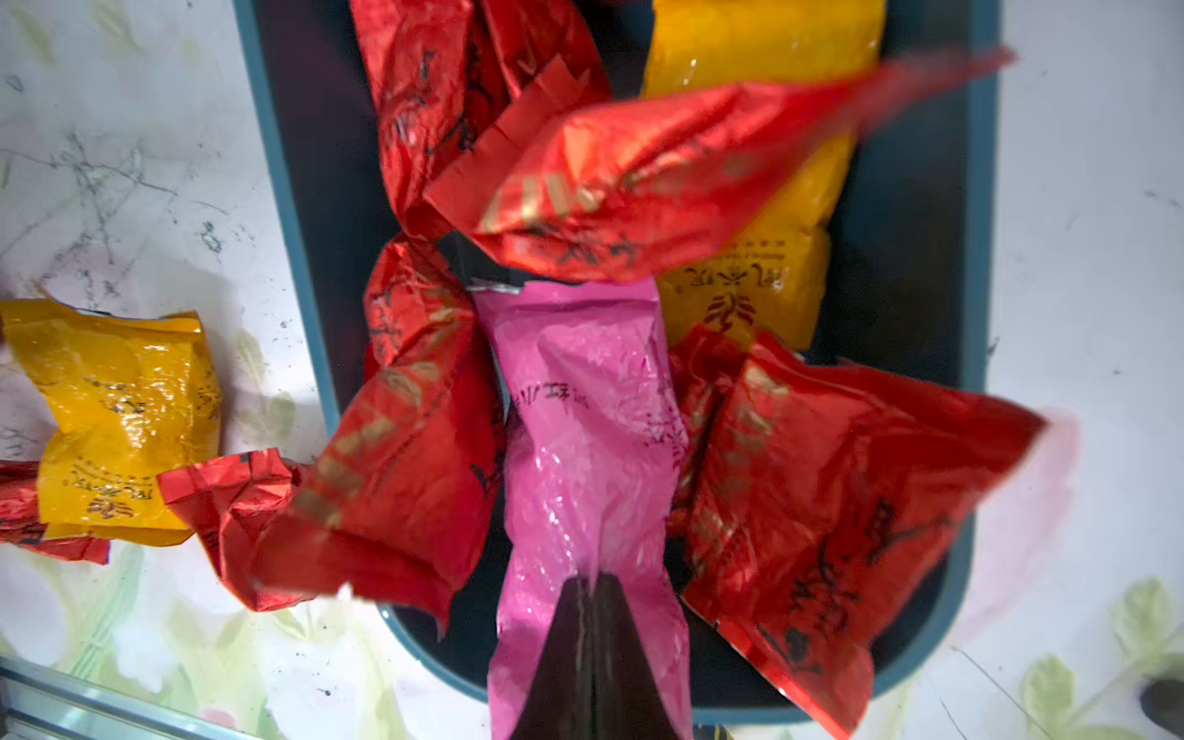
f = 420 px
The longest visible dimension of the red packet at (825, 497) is 74mm.
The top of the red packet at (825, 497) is 90mm above the table.
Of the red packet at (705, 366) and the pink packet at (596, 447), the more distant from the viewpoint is the red packet.
